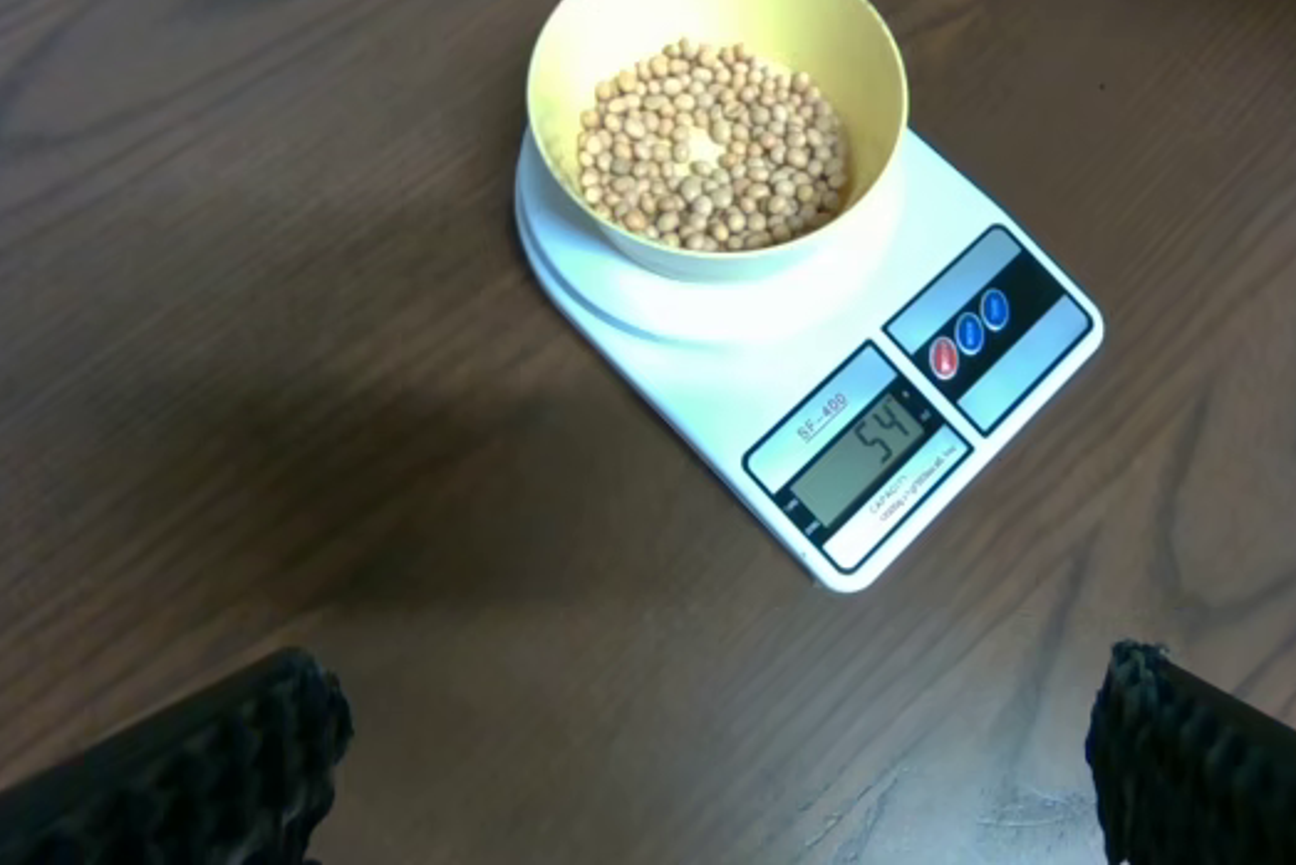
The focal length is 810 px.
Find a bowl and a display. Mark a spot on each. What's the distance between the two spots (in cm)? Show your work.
Bowl: pixel (794, 13), depth ≈ 28.2 cm
Display: pixel (871, 447), depth ≈ 28.6 cm
Gap across the image ≈ 15.5 cm
Depth gap = 28.6 − 28.2 = 0.4 cm
Straight-line distance = √(gap across the image² + depth gap²) = √(15.5² + 0.4²) = 15.5 cm
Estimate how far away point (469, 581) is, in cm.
28.2
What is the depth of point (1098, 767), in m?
0.097
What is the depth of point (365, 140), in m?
0.335
